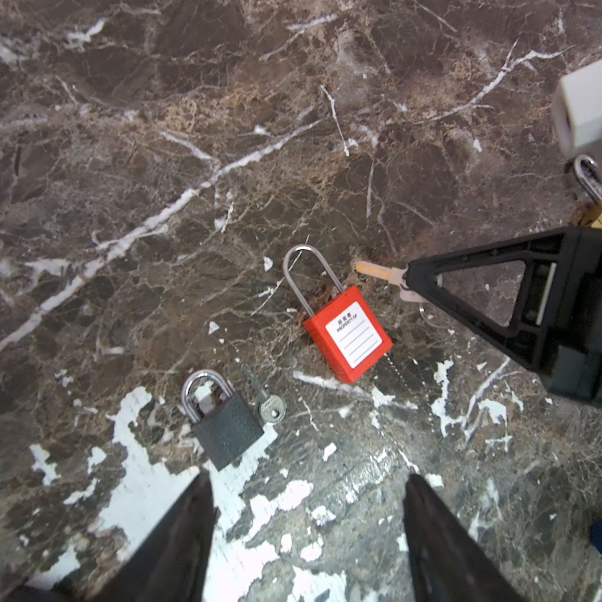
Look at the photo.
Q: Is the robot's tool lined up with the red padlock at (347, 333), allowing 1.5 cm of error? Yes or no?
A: no
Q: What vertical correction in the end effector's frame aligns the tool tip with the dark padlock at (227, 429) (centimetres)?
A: Go 5.8 cm down.
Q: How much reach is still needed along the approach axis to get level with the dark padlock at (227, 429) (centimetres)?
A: Still 7.8 cm.
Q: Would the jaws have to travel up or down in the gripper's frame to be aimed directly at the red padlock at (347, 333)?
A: You'd move down.
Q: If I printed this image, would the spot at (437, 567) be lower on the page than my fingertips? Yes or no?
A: Yes.
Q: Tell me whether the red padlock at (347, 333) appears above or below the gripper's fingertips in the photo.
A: The red padlock at (347, 333) appears above the gripper's fingertips in the photo.
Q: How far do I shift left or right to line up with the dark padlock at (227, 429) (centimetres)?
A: Close to 4.3 cm to the left.
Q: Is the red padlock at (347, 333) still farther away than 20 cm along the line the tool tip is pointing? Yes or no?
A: no
